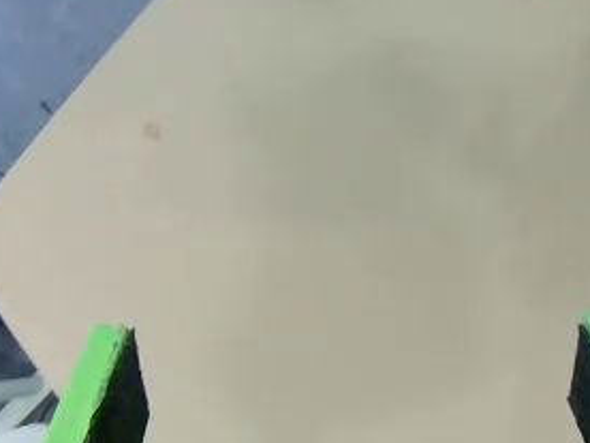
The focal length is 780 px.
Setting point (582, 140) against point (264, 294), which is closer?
point (582, 140)

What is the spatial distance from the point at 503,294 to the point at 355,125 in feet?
0.636

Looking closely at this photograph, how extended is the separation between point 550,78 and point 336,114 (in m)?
0.190

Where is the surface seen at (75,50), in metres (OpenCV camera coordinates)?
(-0.556, -0.417, 1.867)

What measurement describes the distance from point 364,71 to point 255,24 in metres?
0.120

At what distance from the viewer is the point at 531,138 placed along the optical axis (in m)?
0.621

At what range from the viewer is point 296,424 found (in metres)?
0.670

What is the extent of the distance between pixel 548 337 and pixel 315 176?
0.243 metres

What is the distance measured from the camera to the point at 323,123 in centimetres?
68.4

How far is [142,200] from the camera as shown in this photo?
0.739 metres

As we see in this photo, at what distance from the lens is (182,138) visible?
73.1cm

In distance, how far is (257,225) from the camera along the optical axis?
69.7 cm

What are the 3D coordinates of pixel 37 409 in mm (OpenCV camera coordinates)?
(-634, 471, 1810)

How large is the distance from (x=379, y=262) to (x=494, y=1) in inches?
9.76

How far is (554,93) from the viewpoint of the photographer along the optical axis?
61.7 cm

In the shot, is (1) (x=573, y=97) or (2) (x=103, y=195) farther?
(2) (x=103, y=195)

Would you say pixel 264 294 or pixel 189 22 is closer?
pixel 264 294

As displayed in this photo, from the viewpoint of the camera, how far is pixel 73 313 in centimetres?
75.5

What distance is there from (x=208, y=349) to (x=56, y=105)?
1.340 m

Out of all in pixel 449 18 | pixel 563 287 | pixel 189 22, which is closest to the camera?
pixel 563 287

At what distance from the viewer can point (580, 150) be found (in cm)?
60.7

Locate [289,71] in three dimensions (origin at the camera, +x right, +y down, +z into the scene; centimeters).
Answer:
(-0.6, -13.6, 70.0)

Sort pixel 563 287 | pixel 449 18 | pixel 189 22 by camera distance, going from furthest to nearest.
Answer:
pixel 189 22 → pixel 449 18 → pixel 563 287
